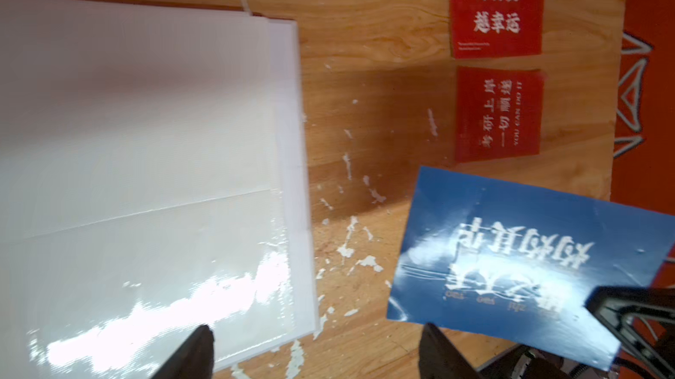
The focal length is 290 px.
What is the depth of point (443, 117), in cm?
29.8
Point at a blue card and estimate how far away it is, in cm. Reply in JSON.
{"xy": [510, 251], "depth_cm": 18.8}
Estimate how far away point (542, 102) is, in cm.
36.7
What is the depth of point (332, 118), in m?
0.243
